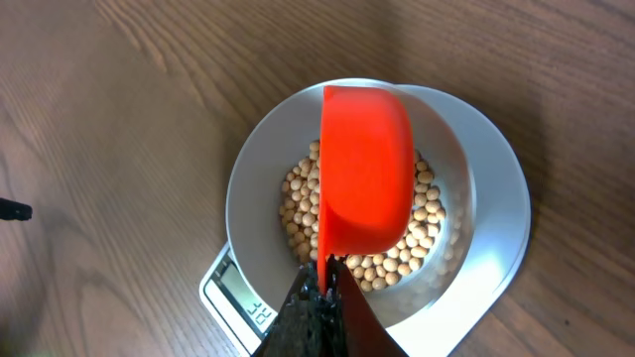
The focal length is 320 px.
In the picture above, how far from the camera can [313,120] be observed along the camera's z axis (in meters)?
0.18

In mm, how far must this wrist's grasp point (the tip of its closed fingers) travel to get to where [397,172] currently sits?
44

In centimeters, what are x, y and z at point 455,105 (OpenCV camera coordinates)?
(8.0, -4.0, 18.2)

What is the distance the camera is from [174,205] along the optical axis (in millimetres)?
295

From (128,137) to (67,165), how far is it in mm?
98

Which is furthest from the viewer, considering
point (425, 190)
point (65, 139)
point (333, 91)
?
point (65, 139)

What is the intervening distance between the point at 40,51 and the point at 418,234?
0.56 meters

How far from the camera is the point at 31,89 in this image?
437 millimetres

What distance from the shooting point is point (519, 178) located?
6.39 inches

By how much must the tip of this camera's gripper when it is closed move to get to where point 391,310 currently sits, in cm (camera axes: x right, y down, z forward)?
(3.4, 2.3, 4.5)

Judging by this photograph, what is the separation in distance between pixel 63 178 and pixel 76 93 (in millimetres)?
108

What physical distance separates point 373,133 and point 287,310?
5.4 cm

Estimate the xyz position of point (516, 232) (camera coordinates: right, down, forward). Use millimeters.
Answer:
(100, 28, 158)

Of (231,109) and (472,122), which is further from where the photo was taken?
(231,109)

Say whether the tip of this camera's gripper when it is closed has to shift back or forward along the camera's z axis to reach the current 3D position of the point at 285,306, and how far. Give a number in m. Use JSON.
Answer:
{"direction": "back", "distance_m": 0.020}

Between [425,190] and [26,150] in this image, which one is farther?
[26,150]

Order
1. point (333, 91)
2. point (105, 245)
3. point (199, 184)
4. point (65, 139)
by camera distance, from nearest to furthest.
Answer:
point (333, 91), point (199, 184), point (105, 245), point (65, 139)

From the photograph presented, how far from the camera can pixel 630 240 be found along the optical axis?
170 millimetres

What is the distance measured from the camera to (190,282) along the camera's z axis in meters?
0.27

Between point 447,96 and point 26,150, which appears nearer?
point 447,96

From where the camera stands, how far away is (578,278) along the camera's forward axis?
17.5 centimetres

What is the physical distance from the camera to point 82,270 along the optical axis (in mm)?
324

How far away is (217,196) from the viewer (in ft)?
0.91

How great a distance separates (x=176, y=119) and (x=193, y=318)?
0.19 meters

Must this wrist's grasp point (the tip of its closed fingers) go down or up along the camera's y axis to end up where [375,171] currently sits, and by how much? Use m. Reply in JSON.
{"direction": "up", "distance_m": 0.037}

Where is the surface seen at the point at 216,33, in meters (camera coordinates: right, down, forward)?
(-0.098, -0.145, 0.323)

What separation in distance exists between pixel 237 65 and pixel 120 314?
25.4 cm
